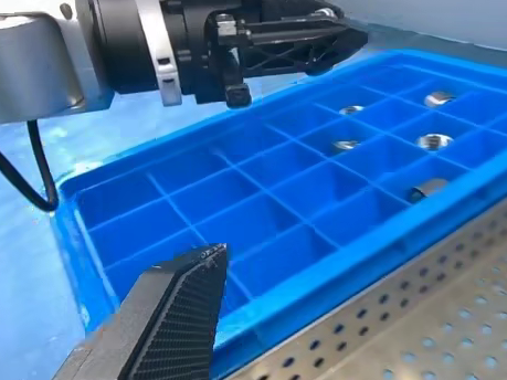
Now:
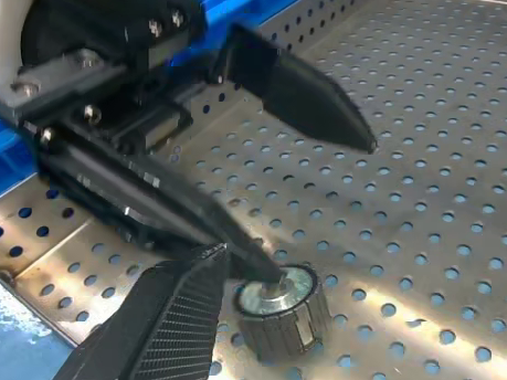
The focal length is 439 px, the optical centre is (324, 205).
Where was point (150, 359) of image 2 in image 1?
on the gripper
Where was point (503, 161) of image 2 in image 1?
out of view
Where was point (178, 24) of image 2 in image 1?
moved
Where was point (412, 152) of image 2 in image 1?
out of view
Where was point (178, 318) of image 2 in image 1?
on the gripper
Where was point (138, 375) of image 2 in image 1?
on the gripper
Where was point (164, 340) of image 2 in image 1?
on the gripper
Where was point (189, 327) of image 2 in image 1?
on the gripper
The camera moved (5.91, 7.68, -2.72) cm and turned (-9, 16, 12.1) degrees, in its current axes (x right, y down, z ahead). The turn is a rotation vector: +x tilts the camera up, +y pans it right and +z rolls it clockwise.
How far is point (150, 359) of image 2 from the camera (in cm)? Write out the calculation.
In image 1: it moves with the camera, so can't triangulate
Estimated depth: about 6.4 cm
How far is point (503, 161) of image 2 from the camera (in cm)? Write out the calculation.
In image 1: out of view, so can't triangulate
Estimated depth: about 29.1 cm
